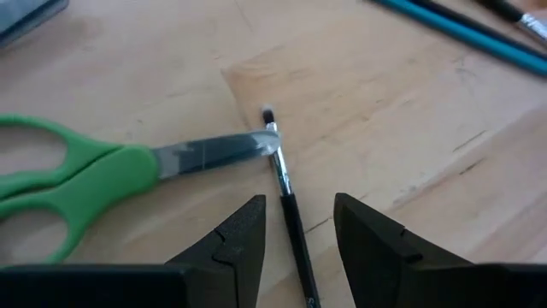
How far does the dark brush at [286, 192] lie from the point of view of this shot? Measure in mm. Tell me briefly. The distance from the camera to the dark brush at [286, 192] is 117 mm.
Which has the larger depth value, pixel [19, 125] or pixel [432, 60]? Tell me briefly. In this photo, of pixel [19, 125] and pixel [432, 60], the more distant one is pixel [432, 60].
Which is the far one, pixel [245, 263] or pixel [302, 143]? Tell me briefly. Looking at pixel [245, 263] and pixel [302, 143], the one further back is pixel [302, 143].
